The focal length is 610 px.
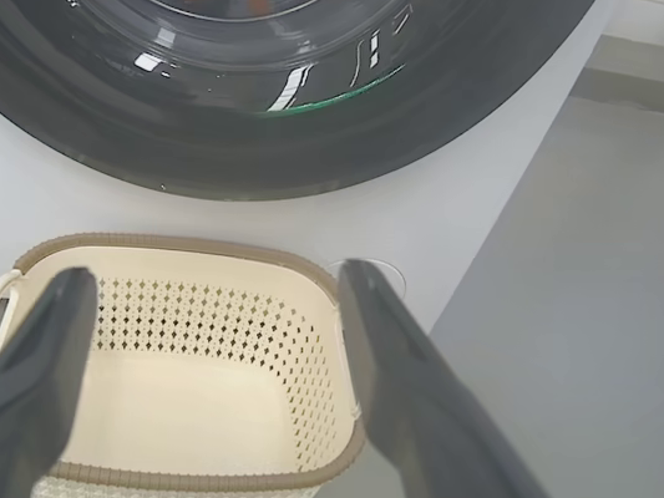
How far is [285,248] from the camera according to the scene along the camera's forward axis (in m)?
0.560

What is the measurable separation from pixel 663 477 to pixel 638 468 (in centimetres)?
2.3

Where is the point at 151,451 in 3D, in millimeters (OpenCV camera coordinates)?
(-152, 171, 522)

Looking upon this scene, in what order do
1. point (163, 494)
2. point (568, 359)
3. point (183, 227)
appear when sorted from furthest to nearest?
point (568, 359)
point (183, 227)
point (163, 494)

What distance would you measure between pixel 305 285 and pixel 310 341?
1.96 inches

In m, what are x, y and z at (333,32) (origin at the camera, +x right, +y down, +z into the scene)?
(0.002, -0.149, 0.415)

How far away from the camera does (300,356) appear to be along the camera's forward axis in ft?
1.869

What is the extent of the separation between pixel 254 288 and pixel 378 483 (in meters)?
0.192

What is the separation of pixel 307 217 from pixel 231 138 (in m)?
0.136

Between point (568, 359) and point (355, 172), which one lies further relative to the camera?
point (568, 359)

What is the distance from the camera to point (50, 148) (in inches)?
17.66

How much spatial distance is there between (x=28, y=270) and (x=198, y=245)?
0.143 metres

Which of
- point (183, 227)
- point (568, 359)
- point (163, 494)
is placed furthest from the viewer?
point (568, 359)

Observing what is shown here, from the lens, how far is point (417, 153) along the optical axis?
1.458 ft

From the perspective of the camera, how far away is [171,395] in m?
0.564

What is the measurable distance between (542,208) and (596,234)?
0.077 metres

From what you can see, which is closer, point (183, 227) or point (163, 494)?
point (163, 494)

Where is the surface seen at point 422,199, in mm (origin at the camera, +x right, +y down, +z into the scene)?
(77, -43, 545)

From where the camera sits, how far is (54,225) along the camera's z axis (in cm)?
50.1

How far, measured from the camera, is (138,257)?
519 millimetres

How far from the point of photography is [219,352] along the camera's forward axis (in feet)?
1.954

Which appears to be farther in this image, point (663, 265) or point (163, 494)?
point (663, 265)

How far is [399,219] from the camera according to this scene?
0.555 metres
